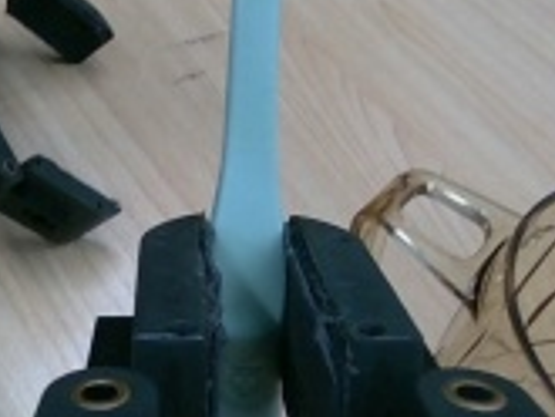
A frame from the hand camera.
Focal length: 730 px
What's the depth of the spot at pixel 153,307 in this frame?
It's 8.0 cm away.
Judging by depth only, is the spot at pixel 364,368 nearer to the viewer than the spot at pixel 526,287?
yes
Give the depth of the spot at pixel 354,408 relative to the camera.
Maybe 7.7 cm.
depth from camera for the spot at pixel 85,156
Estimated at 27.9 cm.
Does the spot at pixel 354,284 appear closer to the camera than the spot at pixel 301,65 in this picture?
yes
